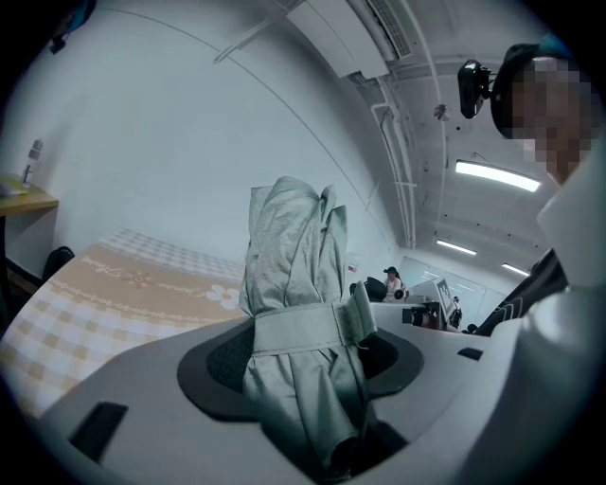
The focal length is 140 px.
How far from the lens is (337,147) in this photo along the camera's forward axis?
1.487m

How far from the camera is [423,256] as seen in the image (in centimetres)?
421.2

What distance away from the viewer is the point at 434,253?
401.5 centimetres

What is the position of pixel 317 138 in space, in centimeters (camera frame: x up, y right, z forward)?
(106.4, 14.2, 126.5)

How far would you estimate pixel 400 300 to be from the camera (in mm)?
230

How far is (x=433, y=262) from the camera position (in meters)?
3.951

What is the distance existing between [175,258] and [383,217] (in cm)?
363.7

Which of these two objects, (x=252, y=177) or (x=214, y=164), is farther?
(x=252, y=177)

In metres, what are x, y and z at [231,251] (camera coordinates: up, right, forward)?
(-0.064, -0.557, 1.037)

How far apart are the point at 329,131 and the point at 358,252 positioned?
2053 millimetres

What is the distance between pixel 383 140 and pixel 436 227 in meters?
4.296

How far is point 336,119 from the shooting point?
1.340m

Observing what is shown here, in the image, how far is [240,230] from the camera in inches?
41.35

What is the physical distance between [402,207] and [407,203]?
24.6 centimetres

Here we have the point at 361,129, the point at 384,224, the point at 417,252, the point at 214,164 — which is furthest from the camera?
the point at 417,252

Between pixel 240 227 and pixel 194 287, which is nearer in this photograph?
pixel 194 287

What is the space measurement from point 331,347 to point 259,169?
1.182 m

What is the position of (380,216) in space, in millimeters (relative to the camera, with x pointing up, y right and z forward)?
(590, 1678, 2903)

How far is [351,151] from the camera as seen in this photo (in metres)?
1.681

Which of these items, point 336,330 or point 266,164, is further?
point 266,164

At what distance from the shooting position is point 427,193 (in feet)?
10.271

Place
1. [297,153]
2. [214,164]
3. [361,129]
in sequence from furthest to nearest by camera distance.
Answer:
[361,129] → [297,153] → [214,164]

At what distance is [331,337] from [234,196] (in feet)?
3.558
